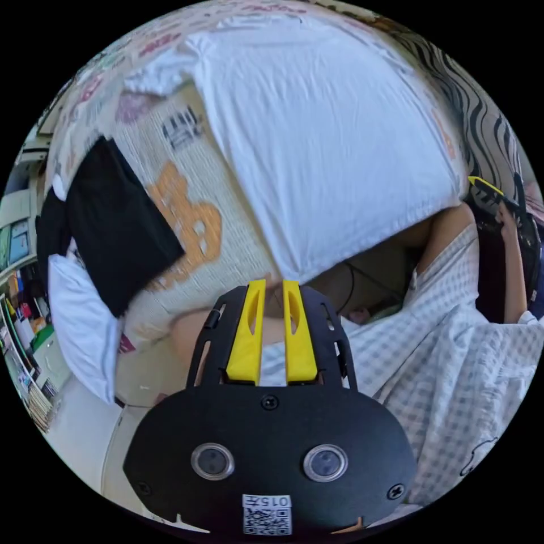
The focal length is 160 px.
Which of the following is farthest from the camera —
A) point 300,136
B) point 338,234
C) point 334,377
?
point 338,234

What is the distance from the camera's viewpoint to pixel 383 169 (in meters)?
0.24

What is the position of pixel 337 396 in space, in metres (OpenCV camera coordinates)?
(0.022, 0.043, 0.046)

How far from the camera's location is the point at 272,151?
214mm

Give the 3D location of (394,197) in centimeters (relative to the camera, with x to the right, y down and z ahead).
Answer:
(26.2, -17.7, 26.8)

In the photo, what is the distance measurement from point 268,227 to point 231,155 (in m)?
0.14

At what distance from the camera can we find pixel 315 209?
0.863 feet

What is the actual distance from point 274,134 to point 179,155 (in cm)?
16.4

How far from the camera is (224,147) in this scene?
0.20m

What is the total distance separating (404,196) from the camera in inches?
10.52

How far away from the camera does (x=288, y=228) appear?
269mm

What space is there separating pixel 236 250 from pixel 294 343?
0.744 feet

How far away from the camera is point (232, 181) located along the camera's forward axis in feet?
0.75

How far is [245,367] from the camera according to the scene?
6.3 centimetres

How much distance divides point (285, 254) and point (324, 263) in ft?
0.29

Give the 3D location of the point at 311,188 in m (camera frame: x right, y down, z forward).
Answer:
(0.061, -0.153, 0.248)

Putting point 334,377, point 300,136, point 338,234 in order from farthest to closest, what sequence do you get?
point 338,234 → point 300,136 → point 334,377

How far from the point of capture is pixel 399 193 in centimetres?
26.4

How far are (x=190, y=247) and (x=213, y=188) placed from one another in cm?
10.9

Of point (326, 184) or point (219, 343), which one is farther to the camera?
point (326, 184)

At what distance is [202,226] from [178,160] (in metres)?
0.13

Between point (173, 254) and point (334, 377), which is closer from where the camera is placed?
point (334, 377)

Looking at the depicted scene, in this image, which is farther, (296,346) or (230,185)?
(230,185)
